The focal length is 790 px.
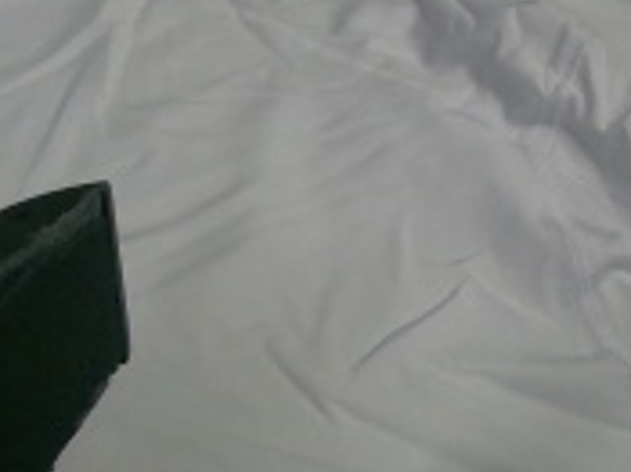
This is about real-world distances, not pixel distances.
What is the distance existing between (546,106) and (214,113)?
102mm

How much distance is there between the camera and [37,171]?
0.213 meters

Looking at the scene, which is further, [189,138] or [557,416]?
[189,138]

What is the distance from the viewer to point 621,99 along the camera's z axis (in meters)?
0.226

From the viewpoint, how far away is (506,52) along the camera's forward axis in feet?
0.809

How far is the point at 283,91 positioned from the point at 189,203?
5.4 centimetres

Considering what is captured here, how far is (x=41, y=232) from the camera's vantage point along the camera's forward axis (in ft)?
0.243

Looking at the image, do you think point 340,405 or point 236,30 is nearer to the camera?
point 340,405

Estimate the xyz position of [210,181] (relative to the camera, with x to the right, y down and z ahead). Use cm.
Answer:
(-2.7, -1.5, 21.6)

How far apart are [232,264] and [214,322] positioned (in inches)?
0.68

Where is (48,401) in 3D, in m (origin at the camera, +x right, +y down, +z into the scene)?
(-0.023, 0.015, 0.076)

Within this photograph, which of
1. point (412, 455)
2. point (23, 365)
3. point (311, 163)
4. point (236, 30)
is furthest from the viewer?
point (236, 30)

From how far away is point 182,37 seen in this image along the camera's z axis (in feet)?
0.846

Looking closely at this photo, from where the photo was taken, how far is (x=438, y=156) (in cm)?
23.1

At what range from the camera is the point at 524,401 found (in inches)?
7.09

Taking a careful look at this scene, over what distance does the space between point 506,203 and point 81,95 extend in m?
0.126

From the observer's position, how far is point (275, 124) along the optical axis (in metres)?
0.234

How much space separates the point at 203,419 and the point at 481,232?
3.48 inches

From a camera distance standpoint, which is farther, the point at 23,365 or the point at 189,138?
the point at 189,138

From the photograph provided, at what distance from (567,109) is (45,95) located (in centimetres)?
15.4

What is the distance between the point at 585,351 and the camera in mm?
190

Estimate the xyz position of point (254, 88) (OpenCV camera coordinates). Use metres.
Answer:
(-0.018, -0.046, 0.244)

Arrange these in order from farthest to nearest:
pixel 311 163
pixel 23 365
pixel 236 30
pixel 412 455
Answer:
pixel 236 30 > pixel 311 163 > pixel 412 455 > pixel 23 365
